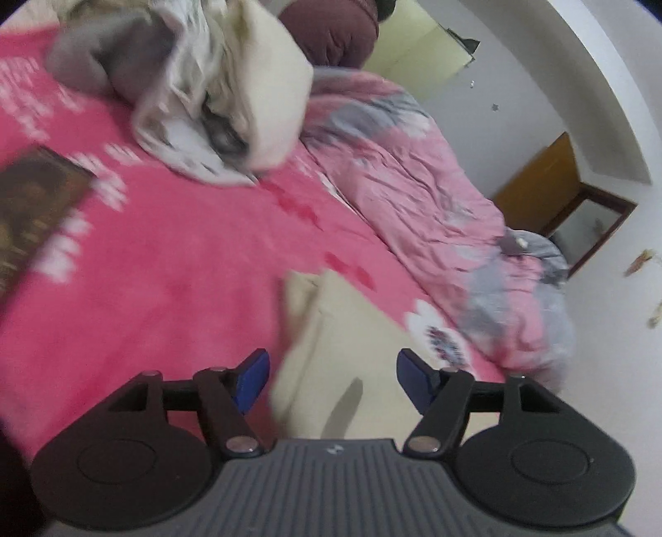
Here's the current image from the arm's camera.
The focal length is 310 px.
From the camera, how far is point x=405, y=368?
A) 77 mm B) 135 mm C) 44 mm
B
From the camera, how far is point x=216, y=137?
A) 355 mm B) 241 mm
A
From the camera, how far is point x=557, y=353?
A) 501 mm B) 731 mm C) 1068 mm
B
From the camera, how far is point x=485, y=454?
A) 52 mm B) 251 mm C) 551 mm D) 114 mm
A
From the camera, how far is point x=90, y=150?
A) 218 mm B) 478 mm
A
